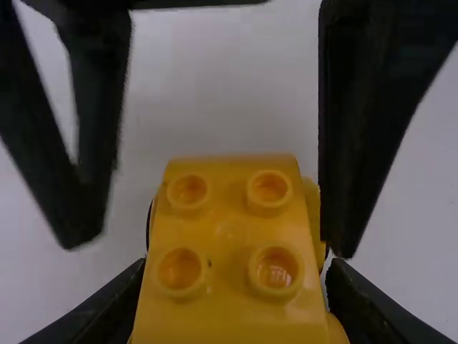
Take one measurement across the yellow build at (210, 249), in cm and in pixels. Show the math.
Physical span ≈ 3.5 cm
Endpoints: (149, 249), (315, 249)
Apparent span = 315 − 149 = 166 px
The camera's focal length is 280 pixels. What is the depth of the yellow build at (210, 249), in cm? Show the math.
Distance from the camera = focal length × physical span ÷ apparent span = 280 × 3.5 ÷ 166 = 5.9 cm
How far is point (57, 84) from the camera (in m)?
0.184
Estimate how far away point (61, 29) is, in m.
0.086
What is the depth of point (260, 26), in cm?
22.9
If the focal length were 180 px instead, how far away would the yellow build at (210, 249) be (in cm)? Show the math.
Distance from the camera = focal length × physical span ÷ apparent span = 180 × 3.5 ÷ 166 = 3.8 cm
